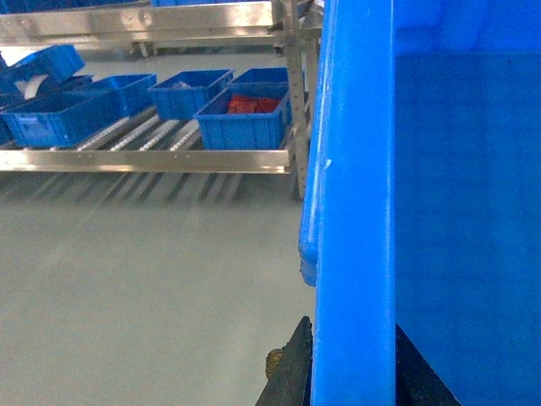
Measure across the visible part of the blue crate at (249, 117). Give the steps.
Real size ~ 38.4 cm
Edges: (196, 117), (290, 117)
Apparent size = 290 - 196 = 94 px
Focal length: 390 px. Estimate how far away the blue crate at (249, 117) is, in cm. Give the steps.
Depth = focal length * real size / apparent size = 390 * 38.4 / 94 = 159.3 cm
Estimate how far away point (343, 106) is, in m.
0.086
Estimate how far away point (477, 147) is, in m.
0.255
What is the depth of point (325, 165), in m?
0.081
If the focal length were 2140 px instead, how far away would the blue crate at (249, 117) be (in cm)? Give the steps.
Depth = focal length * real size / apparent size = 2140 * 38.4 / 94 = 874.2 cm
